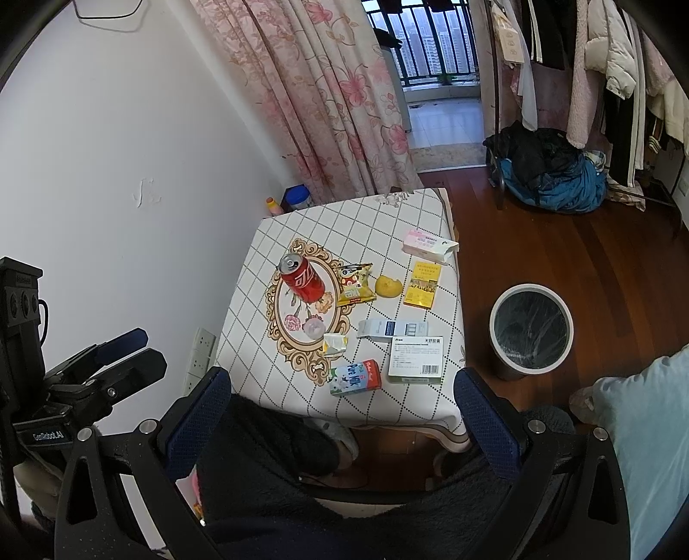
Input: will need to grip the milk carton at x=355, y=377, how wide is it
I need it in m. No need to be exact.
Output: 0.05 m
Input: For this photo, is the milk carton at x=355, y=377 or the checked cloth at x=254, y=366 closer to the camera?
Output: The milk carton
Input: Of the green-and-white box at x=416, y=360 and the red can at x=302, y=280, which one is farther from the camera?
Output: The red can
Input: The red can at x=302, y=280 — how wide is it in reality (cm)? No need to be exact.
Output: 6 cm
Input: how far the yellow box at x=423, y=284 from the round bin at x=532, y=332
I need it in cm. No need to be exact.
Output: 50 cm
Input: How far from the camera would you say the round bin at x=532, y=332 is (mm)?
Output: 689 mm
